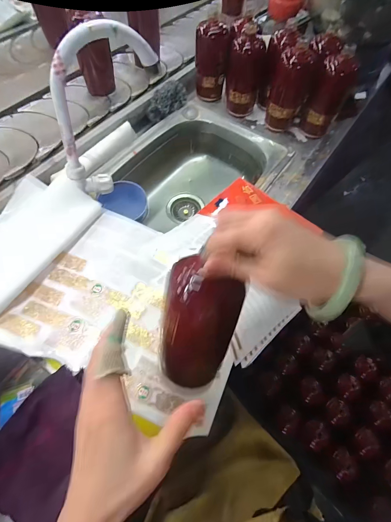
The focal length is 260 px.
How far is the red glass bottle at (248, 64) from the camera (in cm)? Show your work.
Edges: (253, 21), (236, 117)
Physical size ≈ 24.6 cm
Size in pixels = √((253 - 236)² + (117 - 21)²) = 97 px
Distance = focal length × physical size / size in pixels = 260 × 24.6 / 97 = 65.9 cm
